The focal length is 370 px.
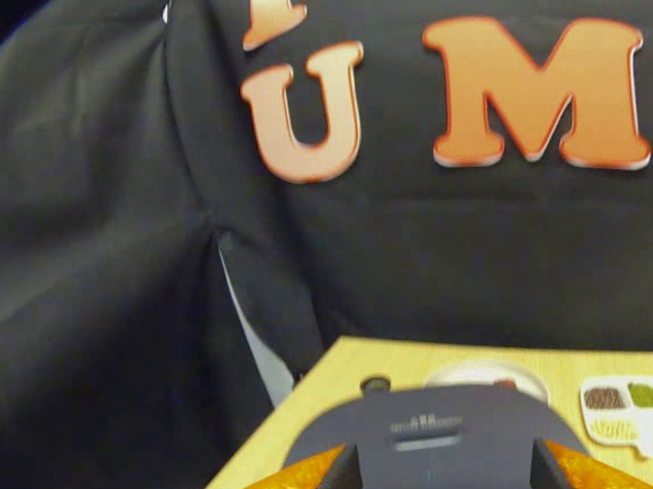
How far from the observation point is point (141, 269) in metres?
0.762

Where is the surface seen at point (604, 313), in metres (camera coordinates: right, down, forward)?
(0.480, 0.125, 0.493)

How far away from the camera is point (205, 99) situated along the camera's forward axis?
84.9cm

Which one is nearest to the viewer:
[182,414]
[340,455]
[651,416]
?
[340,455]

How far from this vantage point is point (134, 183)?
77.6 cm

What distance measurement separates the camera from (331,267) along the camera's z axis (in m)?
0.814

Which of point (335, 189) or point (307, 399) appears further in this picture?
point (335, 189)

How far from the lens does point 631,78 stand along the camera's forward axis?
355mm

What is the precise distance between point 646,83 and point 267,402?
1380mm

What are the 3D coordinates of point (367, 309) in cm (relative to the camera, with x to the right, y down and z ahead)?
(8.9, 16.2, 79.4)

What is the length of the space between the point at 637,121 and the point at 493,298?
0.443 meters

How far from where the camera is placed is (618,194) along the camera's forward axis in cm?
43.2

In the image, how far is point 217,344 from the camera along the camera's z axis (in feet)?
3.182

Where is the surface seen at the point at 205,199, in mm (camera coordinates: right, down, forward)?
(-333, -145, 956)

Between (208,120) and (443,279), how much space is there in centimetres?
72.2

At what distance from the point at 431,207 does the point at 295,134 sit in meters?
0.336

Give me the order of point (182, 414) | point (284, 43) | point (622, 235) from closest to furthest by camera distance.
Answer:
1. point (622, 235)
2. point (284, 43)
3. point (182, 414)

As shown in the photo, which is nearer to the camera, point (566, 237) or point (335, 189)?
point (566, 237)

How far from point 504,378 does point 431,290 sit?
0.792 ft

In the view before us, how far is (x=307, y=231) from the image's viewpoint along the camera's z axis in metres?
0.817

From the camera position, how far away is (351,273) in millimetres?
778

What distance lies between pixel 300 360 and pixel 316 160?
2.284 feet
